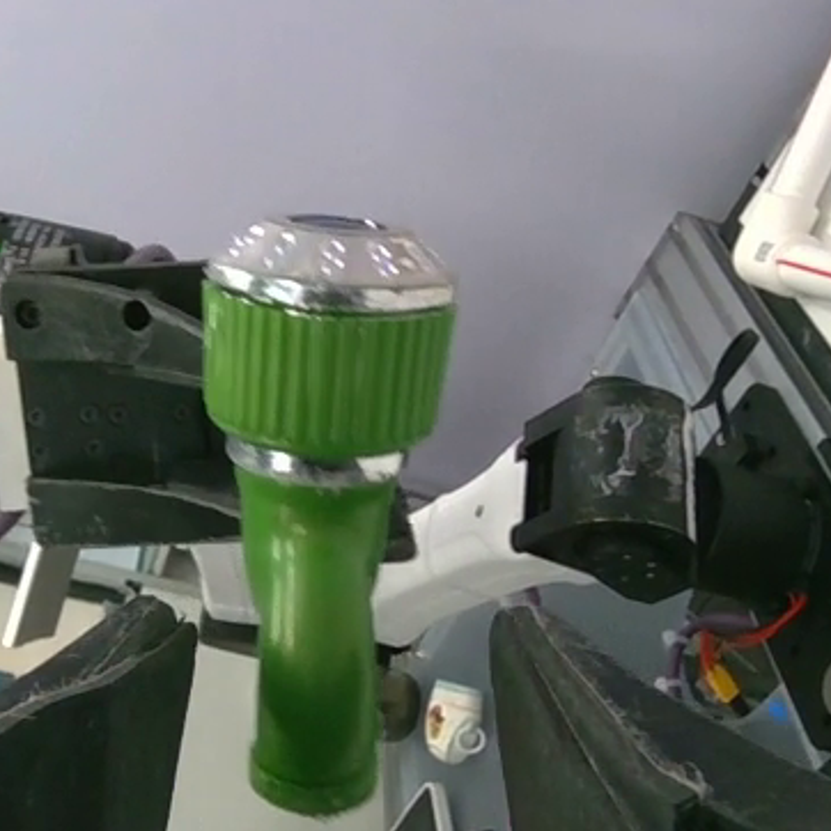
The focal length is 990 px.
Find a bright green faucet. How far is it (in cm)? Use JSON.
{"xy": [327, 292], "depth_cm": 13.2}
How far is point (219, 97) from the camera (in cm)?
61.5
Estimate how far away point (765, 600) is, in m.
0.47
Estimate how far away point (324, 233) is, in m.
0.14
